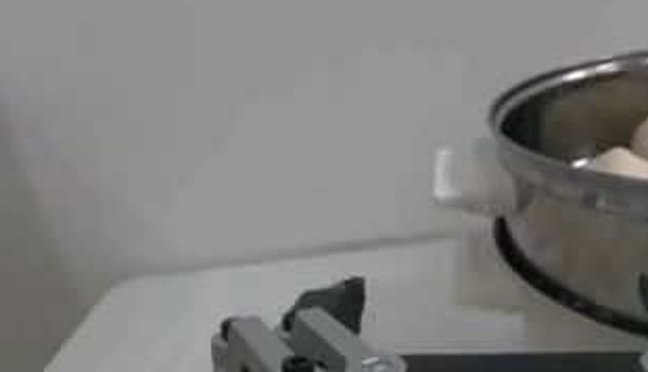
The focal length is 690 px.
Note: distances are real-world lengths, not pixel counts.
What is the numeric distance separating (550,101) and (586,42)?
25.9 cm

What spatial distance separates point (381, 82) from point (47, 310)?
1.465 feet

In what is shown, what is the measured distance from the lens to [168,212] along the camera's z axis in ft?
2.559

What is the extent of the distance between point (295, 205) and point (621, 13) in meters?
0.398

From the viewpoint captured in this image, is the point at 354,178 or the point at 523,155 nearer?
the point at 523,155

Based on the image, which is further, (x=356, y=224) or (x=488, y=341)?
(x=356, y=224)

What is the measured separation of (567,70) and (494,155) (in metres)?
0.138

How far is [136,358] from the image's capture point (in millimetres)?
648

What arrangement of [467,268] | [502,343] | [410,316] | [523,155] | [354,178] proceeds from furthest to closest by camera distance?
[354,178]
[410,316]
[502,343]
[467,268]
[523,155]

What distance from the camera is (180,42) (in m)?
0.713

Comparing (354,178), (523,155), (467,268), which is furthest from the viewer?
(354,178)

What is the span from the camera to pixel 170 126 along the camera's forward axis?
0.746 meters

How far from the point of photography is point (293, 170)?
74.8cm

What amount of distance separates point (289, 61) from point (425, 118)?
0.149 m

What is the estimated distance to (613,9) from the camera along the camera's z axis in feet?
2.115

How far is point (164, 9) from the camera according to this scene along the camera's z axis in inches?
27.69

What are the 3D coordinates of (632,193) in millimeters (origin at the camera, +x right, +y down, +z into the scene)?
(125, 4, 263)

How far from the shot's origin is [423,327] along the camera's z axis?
60.0 centimetres

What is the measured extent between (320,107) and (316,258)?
16.3 centimetres

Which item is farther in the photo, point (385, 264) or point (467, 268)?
point (385, 264)

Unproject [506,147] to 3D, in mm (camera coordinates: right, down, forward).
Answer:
(92, -19, 336)

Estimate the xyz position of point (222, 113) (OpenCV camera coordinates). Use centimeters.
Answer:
(-9.9, -7.5, 73.5)

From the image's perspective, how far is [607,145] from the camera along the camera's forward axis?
1.521 ft
